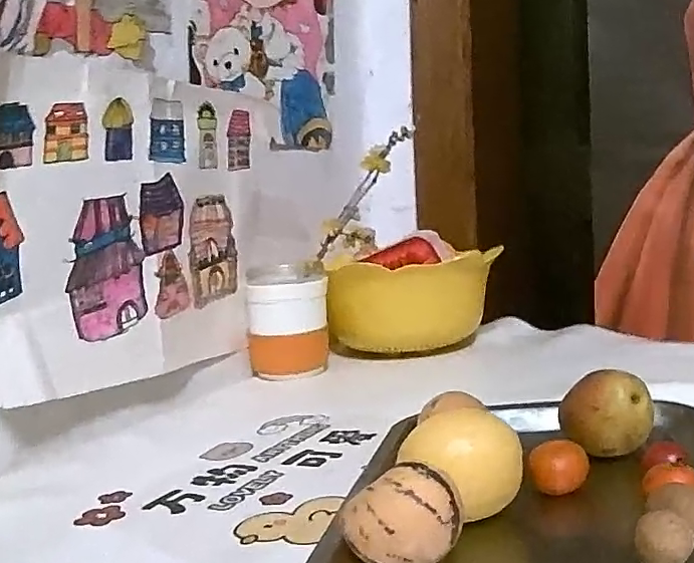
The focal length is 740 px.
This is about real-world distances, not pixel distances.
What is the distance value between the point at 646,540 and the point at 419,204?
722 mm

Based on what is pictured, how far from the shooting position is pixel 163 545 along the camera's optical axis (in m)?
0.366

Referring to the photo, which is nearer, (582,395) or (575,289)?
(582,395)

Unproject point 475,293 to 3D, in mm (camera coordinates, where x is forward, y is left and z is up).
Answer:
(791, -136, -12)

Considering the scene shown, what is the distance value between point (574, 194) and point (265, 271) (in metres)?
0.537

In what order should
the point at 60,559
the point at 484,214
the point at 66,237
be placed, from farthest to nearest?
the point at 484,214
the point at 66,237
the point at 60,559

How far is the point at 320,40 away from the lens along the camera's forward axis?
0.891 meters

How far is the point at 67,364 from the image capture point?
557 millimetres

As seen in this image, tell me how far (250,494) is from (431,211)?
1.945 ft

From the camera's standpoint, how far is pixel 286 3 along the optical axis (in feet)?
2.724

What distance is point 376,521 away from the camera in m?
0.296

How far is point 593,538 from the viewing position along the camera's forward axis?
31.7cm

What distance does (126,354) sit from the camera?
611mm

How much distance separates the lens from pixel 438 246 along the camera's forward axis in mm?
775

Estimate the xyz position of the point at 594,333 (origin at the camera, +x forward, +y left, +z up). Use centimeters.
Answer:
(84.1, -28.6, -5.7)

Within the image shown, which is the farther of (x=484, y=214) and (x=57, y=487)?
(x=484, y=214)

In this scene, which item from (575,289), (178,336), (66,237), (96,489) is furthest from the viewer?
(575,289)

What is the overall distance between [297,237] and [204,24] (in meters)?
0.269

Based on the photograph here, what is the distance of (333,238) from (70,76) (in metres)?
0.314

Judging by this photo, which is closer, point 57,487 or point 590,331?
point 57,487

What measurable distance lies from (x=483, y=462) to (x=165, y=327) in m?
0.384

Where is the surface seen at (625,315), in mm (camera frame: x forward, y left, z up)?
(1069, -412, -44)

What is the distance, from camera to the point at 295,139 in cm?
85.5
